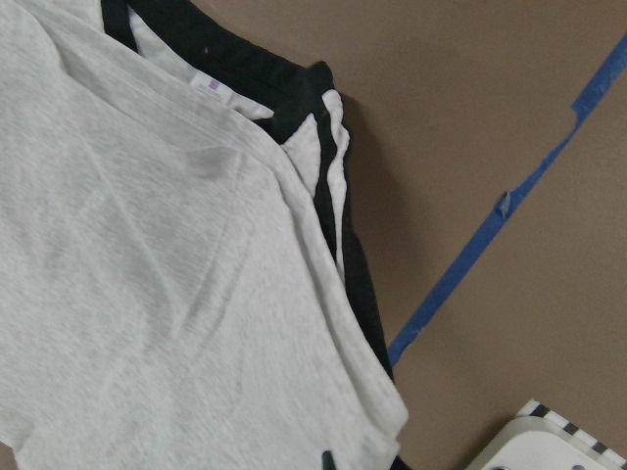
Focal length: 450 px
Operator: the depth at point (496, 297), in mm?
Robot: I'd say 259 millimeters.
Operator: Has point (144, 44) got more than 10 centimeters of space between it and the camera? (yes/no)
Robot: Yes
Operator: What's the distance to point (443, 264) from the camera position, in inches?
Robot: I'd estimate 10.3 inches.
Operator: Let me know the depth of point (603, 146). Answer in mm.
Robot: About 232 millimeters from the camera.
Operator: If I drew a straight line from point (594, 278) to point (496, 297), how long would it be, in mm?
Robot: Approximately 51 millimeters.
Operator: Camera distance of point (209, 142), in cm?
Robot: Roughly 27.7 centimeters.
